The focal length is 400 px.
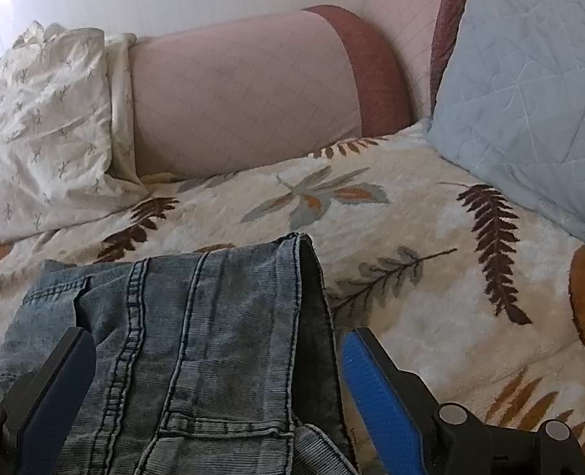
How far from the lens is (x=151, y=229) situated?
0.437 m

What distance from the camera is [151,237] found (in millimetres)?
427

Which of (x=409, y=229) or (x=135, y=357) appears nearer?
(x=135, y=357)

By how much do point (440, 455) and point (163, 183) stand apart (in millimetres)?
549

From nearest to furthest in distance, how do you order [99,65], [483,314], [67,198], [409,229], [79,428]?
[79,428]
[483,314]
[409,229]
[67,198]
[99,65]

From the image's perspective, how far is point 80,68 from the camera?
496 mm

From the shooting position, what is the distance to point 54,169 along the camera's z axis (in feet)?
1.435

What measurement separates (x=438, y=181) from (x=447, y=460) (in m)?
0.446

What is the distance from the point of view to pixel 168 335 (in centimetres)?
22.6

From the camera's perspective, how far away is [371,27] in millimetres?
652

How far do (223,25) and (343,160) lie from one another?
336 mm

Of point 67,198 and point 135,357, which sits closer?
point 135,357

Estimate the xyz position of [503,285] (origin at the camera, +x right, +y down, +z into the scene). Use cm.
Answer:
(18.7, 4.1, 31.2)

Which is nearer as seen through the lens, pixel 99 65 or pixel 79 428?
pixel 79 428

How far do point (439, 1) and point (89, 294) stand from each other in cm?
65.4

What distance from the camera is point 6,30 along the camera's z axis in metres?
0.624

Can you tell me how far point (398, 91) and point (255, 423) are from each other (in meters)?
0.589

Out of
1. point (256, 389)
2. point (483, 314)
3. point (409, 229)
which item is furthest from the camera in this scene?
point (409, 229)

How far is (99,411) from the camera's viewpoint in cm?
17.8

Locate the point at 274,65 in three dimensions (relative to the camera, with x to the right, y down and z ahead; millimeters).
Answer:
(-20, -262, 567)

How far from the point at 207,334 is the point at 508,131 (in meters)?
0.414

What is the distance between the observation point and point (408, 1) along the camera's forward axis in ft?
2.027

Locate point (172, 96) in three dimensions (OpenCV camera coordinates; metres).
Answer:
(-0.172, -0.210, 0.542)
